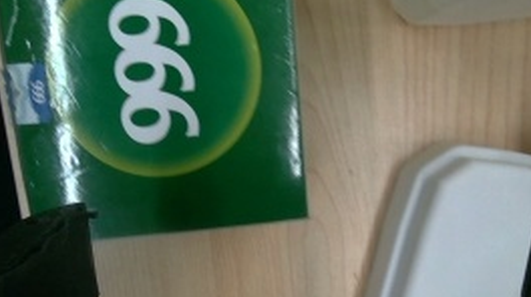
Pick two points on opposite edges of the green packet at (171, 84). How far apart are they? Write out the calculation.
Real span ≈ 7.5 cm
Opposite edges: (6, 97), (295, 76)
Span in pixels = √((295 − 6)² + (97 − 76)²) = 290 px
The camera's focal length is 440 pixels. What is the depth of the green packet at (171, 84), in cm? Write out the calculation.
Distance = focal length × real span / span in pixels = 440 × 7.5 / 290 = 11.4 cm
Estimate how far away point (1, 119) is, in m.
0.28
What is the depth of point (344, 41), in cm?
18.6
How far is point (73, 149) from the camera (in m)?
0.12
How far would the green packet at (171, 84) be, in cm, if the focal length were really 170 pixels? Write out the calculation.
Distance = focal length × real span / span in pixels = 170 × 7.5 / 290 = 4.4 cm
